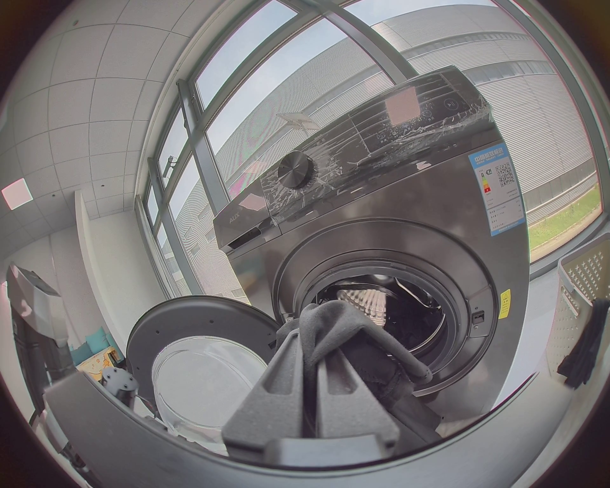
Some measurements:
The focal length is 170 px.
Can you measure the spot at pixel 214,190 to the spot at pixel 158,287?
A) 175.0 inches
B) 273.5 inches
C) 112.0 inches
C

How far into the scene is the spot at pixel 303,181, counting from the camera?
A) 4.3 inches
B) 9.3 inches
C) 2.0 inches
D) 0.9 inches
B

Please determine how far apart the spot at pixel 316,152 and the spot at pixel 368,139 are.
A) 1.9 inches
B) 3.1 inches
B

How far is the spot at pixel 368,139 from me, looking through this camera?
A) 12.6 inches
B) 7.3 inches
B

Which one is closer to the lens, the spot at pixel 414,212 or the spot at pixel 187,124, in this image?
A) the spot at pixel 187,124
B) the spot at pixel 414,212
B

